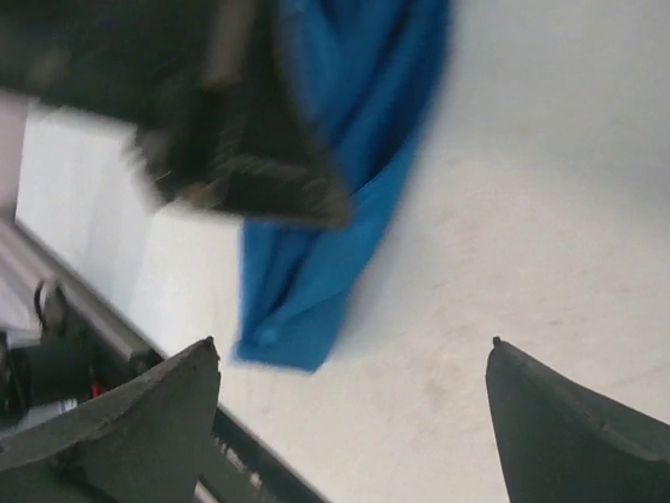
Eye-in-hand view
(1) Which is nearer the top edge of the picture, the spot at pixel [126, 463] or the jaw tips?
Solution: the jaw tips
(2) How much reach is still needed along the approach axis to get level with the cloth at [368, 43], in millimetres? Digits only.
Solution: 198
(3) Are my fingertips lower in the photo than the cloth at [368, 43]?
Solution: yes
